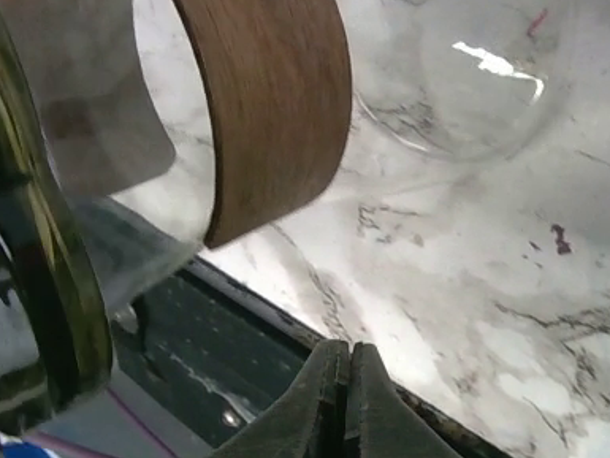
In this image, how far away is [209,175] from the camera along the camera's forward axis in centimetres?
9.8

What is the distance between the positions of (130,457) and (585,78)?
0.50 m

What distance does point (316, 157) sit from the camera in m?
0.11

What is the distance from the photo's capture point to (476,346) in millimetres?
214

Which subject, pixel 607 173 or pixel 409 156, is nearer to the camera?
pixel 607 173

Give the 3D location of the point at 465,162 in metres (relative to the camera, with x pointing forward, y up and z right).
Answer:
(0.190, 0.021, 0.050)

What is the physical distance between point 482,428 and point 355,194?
10.1 centimetres

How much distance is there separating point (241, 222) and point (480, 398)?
0.496 feet

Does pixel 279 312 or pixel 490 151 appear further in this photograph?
pixel 279 312

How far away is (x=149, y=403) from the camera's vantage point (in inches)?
18.03

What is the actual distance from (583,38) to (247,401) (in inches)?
10.68

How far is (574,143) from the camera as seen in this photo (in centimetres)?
16.2

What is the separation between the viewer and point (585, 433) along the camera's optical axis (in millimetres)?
192

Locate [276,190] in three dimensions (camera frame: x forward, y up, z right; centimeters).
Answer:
(10.7, 0.6, -0.5)

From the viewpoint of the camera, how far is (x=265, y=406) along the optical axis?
0.34 m

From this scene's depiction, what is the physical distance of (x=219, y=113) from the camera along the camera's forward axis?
91 millimetres

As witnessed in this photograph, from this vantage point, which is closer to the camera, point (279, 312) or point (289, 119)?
point (289, 119)
